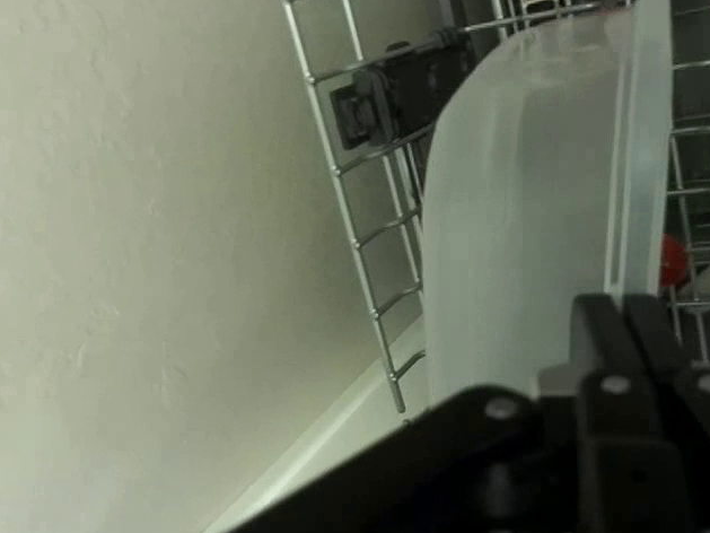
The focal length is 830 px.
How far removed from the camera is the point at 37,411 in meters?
0.395

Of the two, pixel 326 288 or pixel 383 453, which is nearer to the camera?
pixel 383 453

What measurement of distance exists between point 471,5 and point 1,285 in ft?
1.141

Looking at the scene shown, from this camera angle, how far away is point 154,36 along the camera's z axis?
0.469 metres

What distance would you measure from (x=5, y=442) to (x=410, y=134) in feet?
0.819

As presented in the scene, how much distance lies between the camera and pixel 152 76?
470 mm

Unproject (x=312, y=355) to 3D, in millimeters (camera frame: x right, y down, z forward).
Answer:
(-28, 61, 576)

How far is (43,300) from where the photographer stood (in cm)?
40.2

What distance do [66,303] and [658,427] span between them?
34.9cm

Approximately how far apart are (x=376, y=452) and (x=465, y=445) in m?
0.012

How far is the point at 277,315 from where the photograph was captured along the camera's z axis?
551 millimetres

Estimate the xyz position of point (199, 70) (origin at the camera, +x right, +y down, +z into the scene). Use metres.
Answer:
(-0.088, -0.113, 0.499)

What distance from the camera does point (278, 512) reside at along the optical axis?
0.100 m

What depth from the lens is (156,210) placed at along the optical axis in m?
0.470

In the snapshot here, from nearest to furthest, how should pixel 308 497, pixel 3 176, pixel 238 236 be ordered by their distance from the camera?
pixel 308 497 → pixel 3 176 → pixel 238 236

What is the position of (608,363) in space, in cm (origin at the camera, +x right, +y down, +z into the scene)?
(4.2, 1.6, 13.3)

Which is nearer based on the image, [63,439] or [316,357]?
[63,439]

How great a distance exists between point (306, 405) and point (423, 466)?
47.3 cm

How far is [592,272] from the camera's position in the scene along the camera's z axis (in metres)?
0.172

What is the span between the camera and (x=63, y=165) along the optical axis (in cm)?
41.7

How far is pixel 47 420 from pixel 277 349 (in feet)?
0.573

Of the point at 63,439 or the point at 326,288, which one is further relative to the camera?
the point at 326,288

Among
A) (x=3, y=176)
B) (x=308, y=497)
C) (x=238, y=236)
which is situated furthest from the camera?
(x=238, y=236)
